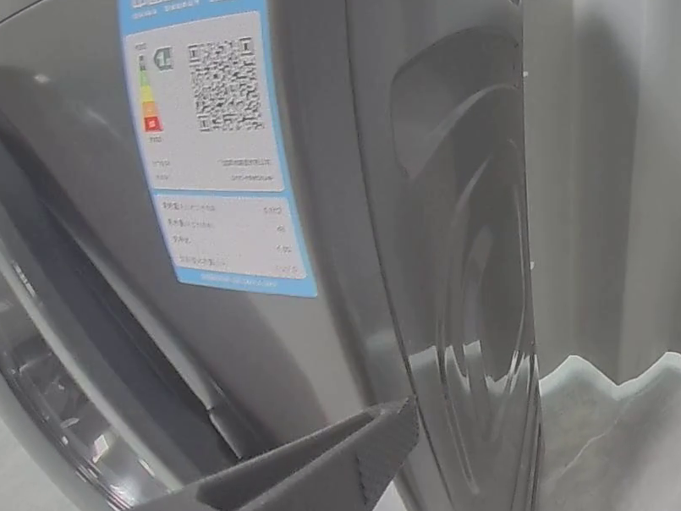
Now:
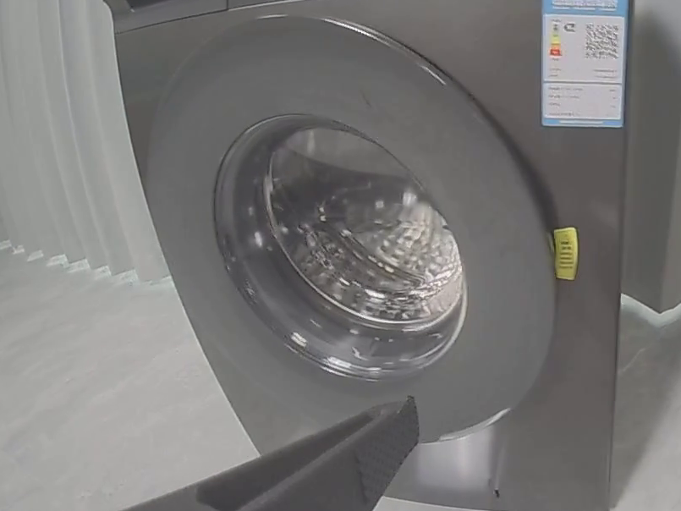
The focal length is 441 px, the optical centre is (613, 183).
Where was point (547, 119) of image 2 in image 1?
[181, 270]
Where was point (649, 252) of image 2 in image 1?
[601, 313]
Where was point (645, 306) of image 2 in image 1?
[603, 375]
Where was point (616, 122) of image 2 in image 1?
[301, 283]
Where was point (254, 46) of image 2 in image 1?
out of view
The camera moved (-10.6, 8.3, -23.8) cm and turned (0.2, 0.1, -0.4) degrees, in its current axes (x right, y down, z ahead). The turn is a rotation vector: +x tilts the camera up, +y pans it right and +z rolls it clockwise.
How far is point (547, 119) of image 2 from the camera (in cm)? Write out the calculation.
Same point in image 1: (181, 270)
Lens distortion: too large to triangulate
Depth by eye ~ 35.9 cm
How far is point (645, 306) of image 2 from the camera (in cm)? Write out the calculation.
Same point in image 1: (603, 375)
Lens distortion: too large to triangulate
Depth by eye ~ 107.9 cm
